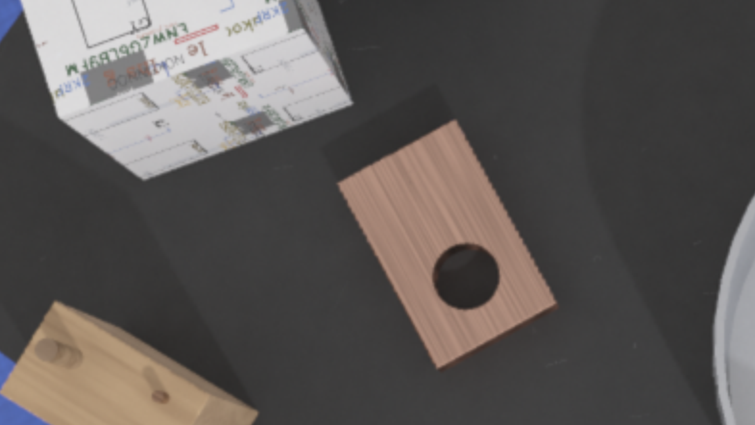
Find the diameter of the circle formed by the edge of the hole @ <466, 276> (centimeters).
roughly 2.5 centimetres
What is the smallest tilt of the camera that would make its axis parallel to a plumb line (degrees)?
roughly 14 degrees
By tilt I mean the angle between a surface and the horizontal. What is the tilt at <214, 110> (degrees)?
roughly 90 degrees
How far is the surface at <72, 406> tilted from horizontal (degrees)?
roughly 0 degrees
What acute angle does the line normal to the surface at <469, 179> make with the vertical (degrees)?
roughly 0 degrees
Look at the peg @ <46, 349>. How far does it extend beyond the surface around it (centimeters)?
roughly 2.7 centimetres
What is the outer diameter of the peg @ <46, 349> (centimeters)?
roughly 0.8 centimetres
